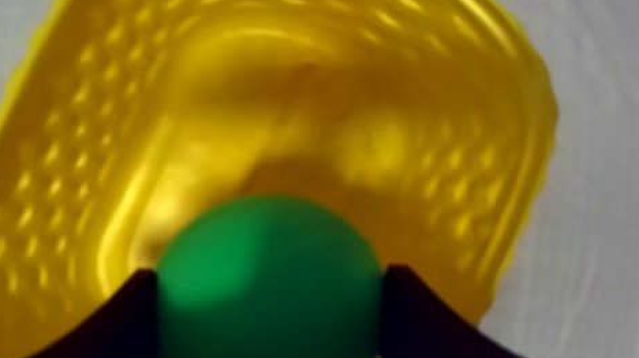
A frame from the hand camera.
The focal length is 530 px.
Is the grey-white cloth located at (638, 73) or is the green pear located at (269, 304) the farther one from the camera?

The grey-white cloth

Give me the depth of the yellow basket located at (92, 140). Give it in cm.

Roughly 21.5 centimetres

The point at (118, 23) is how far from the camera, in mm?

Roughly 195 millimetres

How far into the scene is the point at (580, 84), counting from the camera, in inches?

Roughly 11.0 inches

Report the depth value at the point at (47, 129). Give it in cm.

Roughly 18.4 centimetres

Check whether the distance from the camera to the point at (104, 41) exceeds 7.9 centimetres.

Yes

